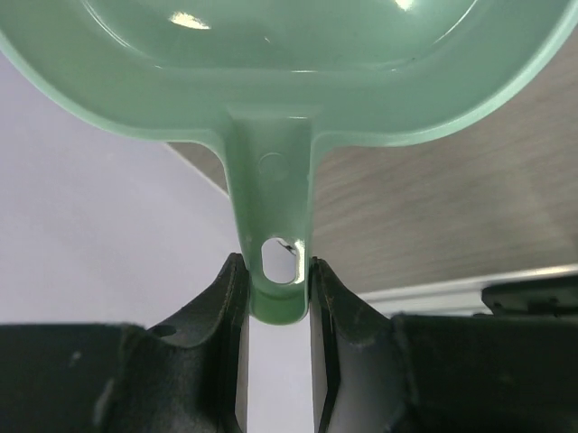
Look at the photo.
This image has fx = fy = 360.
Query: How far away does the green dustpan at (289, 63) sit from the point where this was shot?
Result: 105 millimetres
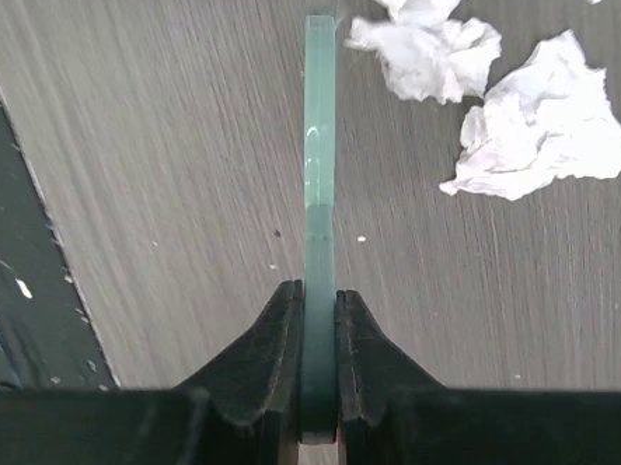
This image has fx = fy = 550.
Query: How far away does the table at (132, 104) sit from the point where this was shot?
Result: 327 millimetres
